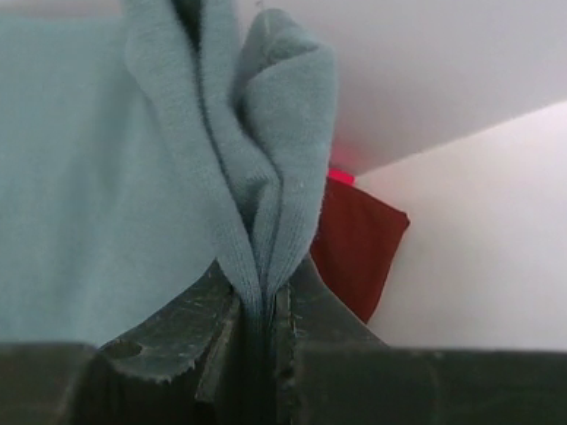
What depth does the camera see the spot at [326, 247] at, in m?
The camera sees the spot at [326, 247] at a depth of 0.347 metres.
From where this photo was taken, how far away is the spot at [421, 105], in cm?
Measured from the camera, the spot at [421, 105] is 30.0 centimetres away.
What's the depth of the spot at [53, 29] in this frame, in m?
In this image, the depth of the spot at [53, 29] is roughly 0.253 metres.
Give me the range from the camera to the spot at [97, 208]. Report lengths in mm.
The spot at [97, 208] lies at roughly 230 millimetres from the camera.
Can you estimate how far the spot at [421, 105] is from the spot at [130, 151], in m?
Taking depth into account, the spot at [130, 151] and the spot at [421, 105] are 0.155 metres apart.
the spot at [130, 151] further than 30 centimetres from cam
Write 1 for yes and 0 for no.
0
